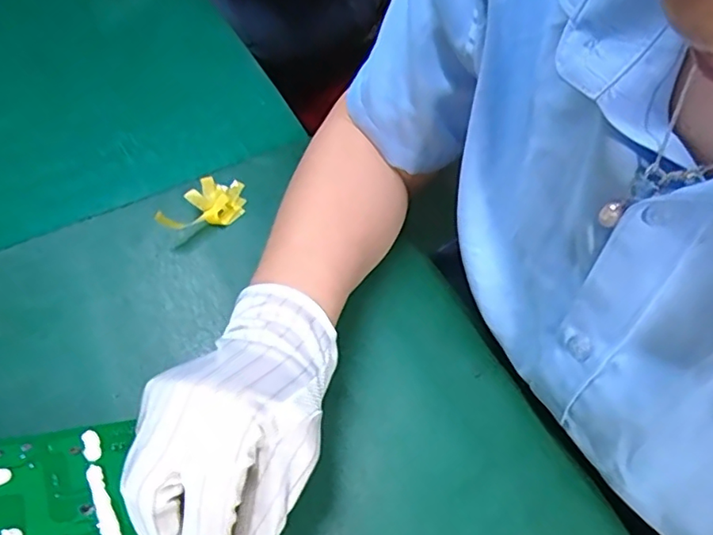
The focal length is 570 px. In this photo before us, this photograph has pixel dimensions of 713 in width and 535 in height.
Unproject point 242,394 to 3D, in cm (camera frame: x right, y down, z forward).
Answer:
(-4.9, 5.4, 23.7)

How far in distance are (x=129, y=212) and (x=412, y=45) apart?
252mm

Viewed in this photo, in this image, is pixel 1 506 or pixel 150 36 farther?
pixel 150 36

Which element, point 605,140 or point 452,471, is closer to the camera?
point 605,140

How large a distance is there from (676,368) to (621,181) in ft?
0.274

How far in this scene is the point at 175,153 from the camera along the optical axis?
49.1 cm

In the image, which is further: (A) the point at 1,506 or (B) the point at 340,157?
(B) the point at 340,157

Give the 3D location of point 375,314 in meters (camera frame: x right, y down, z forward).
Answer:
(0.012, 0.032, 0.389)

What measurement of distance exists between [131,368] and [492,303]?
23.7cm

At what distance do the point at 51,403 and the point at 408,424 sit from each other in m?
0.230

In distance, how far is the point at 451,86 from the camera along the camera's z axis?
1.143ft

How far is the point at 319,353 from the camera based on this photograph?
0.295m

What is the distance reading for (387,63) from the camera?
0.371 metres

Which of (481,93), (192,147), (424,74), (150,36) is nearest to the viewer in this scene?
(481,93)

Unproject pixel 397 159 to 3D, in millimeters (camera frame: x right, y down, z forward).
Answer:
(26, -72, 399)

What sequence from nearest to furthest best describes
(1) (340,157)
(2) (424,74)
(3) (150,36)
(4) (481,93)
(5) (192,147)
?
(4) (481,93)
(2) (424,74)
(1) (340,157)
(5) (192,147)
(3) (150,36)

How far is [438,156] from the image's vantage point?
40.1cm

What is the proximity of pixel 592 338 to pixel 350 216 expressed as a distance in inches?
6.26

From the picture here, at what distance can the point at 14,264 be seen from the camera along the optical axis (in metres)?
0.408

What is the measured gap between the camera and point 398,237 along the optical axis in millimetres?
421

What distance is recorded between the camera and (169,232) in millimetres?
433

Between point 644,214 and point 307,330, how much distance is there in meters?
0.160

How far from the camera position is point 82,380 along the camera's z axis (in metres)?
0.356
